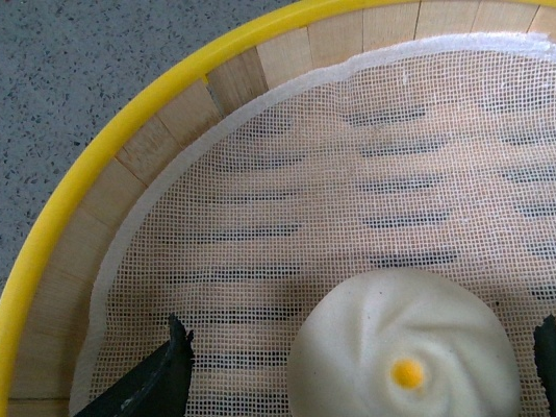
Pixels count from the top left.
Straight-line distance, gripper fingertips to the bun (centimetres)? Tell me briefly.
Around 1.9 cm to the bun.
